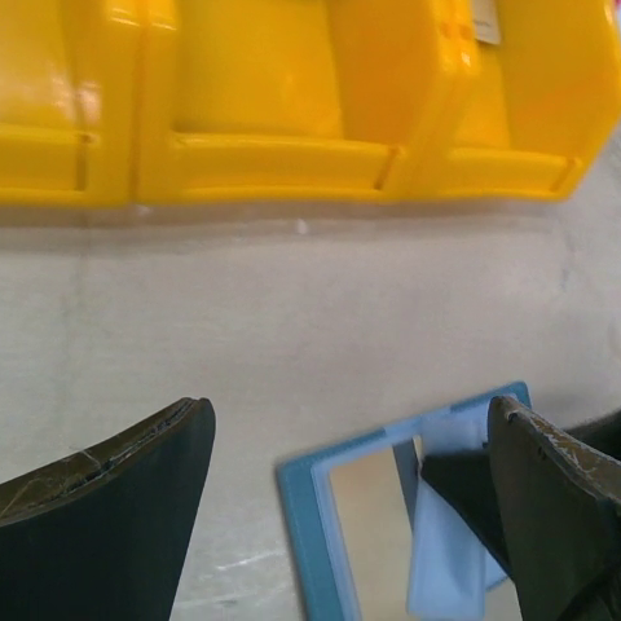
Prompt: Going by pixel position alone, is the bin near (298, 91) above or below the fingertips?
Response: Above.

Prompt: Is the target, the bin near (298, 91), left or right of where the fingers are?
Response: Left.

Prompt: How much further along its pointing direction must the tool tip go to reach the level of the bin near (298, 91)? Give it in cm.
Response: 17.8 cm.

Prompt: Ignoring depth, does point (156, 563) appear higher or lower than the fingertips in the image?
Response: Lower.

